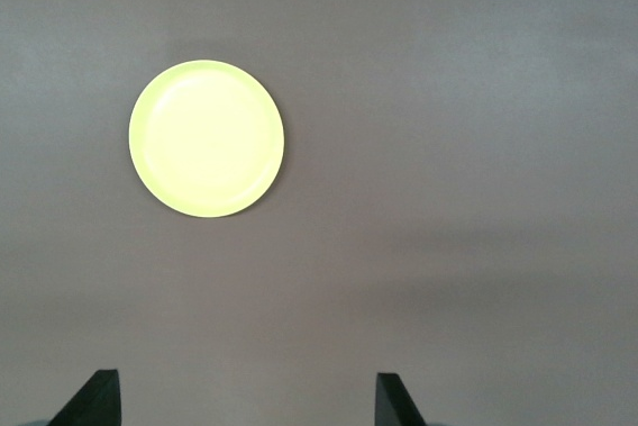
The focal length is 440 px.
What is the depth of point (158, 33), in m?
0.511
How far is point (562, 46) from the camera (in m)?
0.523
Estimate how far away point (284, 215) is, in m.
0.560
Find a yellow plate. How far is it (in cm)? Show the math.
Pixel: (204, 127)
Endpoints: (206, 61), (206, 216)
Apparent span = 216 − 61 = 155 px
Real span ≈ 18.6 cm
Distance from the camera = focal length × real span ÷ apparent span = 440 × 18.6 ÷ 155 = 52.8 cm
